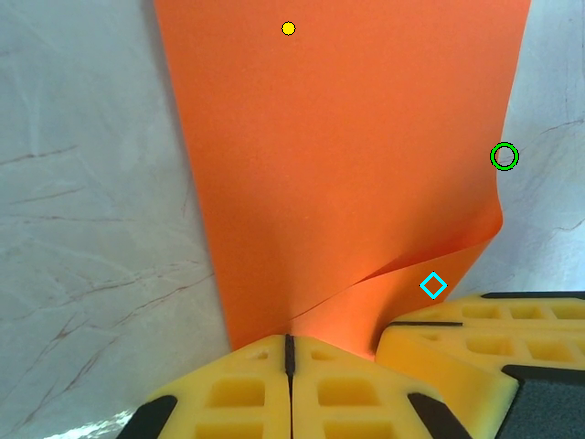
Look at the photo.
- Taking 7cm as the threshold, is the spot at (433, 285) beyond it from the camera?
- Yes.
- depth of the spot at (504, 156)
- Approximately 11.5cm.
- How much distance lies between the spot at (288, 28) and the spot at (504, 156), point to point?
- Approximately 8.7cm.
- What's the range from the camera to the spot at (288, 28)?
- Approximately 6.6cm.
